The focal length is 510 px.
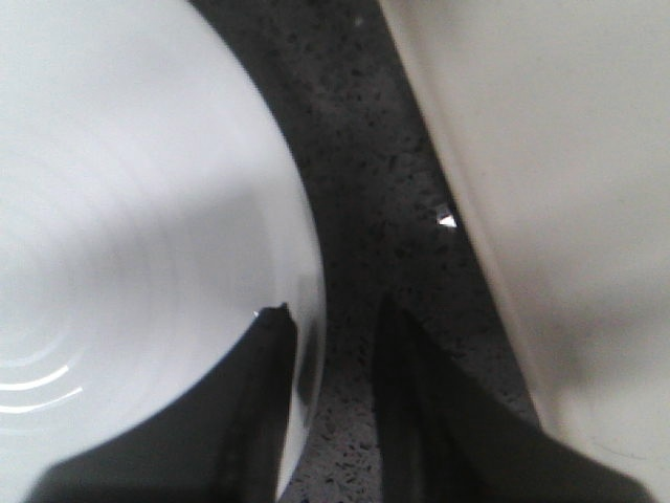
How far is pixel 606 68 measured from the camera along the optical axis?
0.369 ft

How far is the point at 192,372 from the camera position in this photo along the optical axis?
135 mm

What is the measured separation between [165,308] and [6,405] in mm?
54

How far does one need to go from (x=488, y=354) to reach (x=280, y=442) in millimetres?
54

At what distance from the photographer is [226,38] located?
0.399ft

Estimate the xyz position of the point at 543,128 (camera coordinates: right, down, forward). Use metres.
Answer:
(0.047, -0.022, 0.116)

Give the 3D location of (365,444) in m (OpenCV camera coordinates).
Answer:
(0.008, 0.056, 0.135)

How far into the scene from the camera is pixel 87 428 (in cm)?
13.9

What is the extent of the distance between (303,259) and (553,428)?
7.4 cm

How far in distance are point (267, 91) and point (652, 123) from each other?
8.7 centimetres

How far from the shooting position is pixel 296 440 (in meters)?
0.136

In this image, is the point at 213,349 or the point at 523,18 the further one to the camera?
the point at 213,349

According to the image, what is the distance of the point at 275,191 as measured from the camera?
126mm

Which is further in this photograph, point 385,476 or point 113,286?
point 113,286

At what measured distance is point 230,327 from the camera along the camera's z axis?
13.2 cm

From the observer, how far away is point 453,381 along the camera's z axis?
0.089 metres

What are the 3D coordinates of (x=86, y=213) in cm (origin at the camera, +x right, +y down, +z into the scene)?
(-6.4, -0.4, 13.2)

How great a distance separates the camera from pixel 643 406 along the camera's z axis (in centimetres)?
12.4

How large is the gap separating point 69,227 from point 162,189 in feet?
0.089

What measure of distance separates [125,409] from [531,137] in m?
0.123

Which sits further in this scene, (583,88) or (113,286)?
(113,286)
